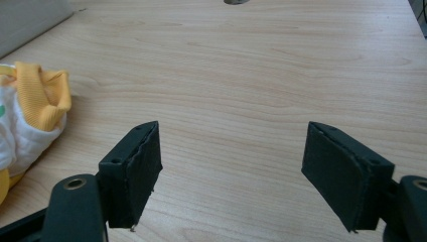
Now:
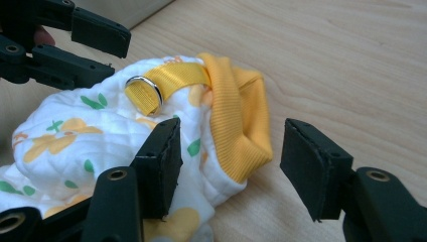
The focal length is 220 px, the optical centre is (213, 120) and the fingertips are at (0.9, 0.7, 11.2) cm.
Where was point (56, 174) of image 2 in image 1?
out of view
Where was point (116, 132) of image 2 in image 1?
out of view
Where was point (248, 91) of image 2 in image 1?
[56, 81]
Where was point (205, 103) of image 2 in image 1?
[11, 87]
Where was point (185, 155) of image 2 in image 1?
out of view
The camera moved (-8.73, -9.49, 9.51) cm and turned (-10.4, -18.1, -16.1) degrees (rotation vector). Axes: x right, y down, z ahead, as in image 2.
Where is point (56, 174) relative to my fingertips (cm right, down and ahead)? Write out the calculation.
Match in image 1: out of view, so can't triangulate
Estimated depth ≈ 8.2 cm
Right of the camera = (x − centre x) × depth / focal length = (56 − 213) × 8.2 / 220 = -5.9 cm
Down from the camera = (y − centre y) × depth / focal length = (174 − 120) × 8.2 / 220 = 2.0 cm
From the fingertips = (right, down, depth) − fingertips = (-5.9, 2.0, 8.2) − (0.9, 0.7, 11.2) = (-6.8, 1.3, -3.0) cm
Would the fingertips close on that exact spot? no
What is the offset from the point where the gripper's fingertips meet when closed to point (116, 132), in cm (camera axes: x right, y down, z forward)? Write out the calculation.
Match in image 1: out of view, so can't triangulate
Estimated depth ≈ 9.3 cm
Right of the camera = (x − centre x) × depth / focal length = (116 − 213) × 9.3 / 220 = -4.1 cm
Down from the camera = (y − centre y) × depth / focal length = (132 − 120) × 9.3 / 220 = 0.5 cm
From the fingertips = (right, down, depth) − fingertips = (-4.1, 0.5, 9.3) − (0.9, 0.7, 11.2) = (-5.0, -0.2, -1.9) cm
Would the fingertips close on that exact spot? no
